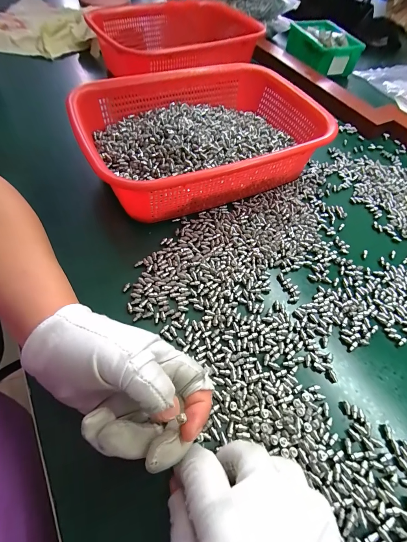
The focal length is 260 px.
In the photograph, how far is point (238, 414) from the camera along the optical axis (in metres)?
0.20

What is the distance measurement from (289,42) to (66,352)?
0.77m

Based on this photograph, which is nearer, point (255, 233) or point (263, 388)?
point (263, 388)

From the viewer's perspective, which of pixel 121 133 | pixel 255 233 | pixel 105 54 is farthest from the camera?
pixel 105 54

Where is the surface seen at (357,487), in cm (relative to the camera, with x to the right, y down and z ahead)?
(10.7, 15.0, 18.3)

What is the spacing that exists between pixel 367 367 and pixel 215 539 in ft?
0.60

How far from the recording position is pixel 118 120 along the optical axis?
356mm

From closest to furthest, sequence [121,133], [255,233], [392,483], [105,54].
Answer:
[392,483], [255,233], [121,133], [105,54]

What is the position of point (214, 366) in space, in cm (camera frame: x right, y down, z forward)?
(0.9, 8.0, 22.1)

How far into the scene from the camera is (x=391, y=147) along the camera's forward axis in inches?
16.75

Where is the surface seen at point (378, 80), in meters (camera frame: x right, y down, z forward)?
(0.364, -0.396, 0.549)

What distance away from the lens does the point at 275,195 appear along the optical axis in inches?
13.23

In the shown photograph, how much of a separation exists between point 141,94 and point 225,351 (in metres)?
0.35

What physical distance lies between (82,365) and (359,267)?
0.924 feet

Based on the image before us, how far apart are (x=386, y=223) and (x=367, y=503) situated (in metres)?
0.29

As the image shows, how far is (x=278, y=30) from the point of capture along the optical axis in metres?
0.66

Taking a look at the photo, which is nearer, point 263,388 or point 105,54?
point 263,388

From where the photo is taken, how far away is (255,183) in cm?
31.4

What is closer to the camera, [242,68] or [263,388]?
[263,388]

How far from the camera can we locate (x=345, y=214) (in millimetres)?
332

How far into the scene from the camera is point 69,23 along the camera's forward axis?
0.57 metres

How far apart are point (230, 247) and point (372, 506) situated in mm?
231

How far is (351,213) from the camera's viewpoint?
33.8cm
